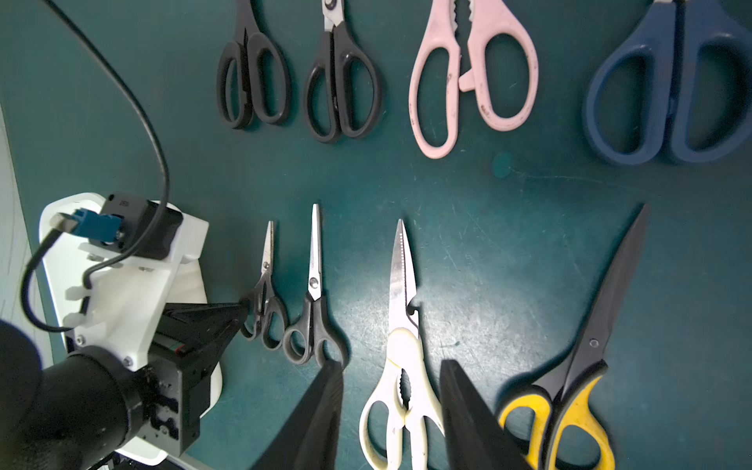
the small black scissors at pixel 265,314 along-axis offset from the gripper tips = 13.1 cm
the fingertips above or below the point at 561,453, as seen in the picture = above
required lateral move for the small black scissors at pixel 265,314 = left
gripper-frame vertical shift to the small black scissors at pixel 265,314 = 9.1 cm down
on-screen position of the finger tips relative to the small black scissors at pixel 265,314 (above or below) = below
